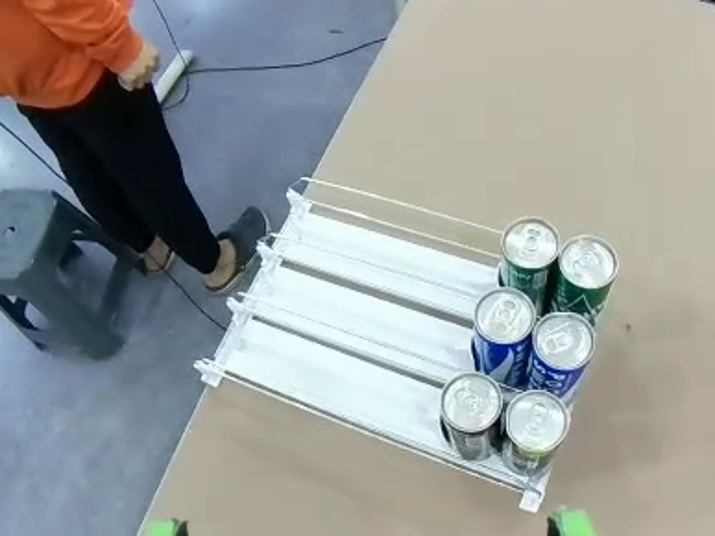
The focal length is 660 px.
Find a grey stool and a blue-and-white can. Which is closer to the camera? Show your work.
Grey stool: pixel (28, 231), depth ≈ 148.4 cm
Blue-and-white can: pixel (505, 315), depth ≈ 54.2 cm
Comparison: 54.2 < 148.4
Answer: blue-and-white can
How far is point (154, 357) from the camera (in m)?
1.768
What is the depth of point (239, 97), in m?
2.137
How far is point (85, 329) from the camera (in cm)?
166.5
